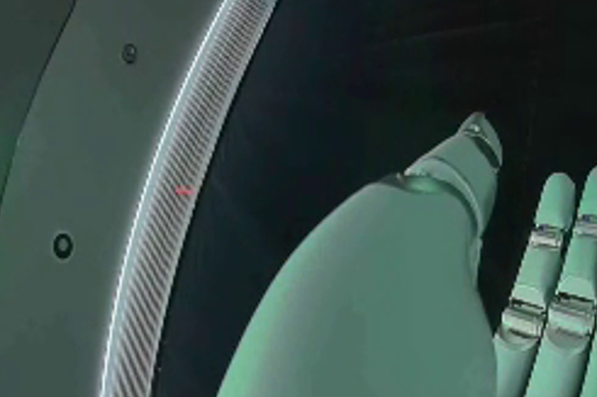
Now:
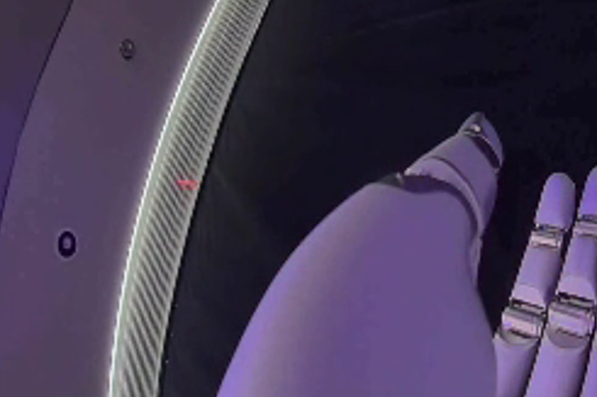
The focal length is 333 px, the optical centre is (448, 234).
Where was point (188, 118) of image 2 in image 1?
[188, 125]
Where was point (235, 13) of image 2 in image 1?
[237, 22]
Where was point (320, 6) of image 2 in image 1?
[323, 20]
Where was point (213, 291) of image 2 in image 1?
[208, 300]
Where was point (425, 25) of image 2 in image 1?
[427, 45]
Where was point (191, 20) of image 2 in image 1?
[194, 27]
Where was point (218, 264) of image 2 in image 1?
[214, 273]
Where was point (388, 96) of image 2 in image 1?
[389, 113]
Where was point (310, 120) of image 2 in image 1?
[311, 134]
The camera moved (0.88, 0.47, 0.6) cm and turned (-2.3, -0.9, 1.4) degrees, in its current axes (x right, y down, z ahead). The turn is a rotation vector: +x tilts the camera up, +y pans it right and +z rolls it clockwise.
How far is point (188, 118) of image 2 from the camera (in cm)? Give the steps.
In image 1: (188, 125)
Lens distortion: too large to triangulate
Depth ≈ 105.0 cm
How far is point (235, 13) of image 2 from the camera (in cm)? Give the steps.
In image 1: (237, 22)
Lens distortion: too large to triangulate
Depth ≈ 120.5 cm
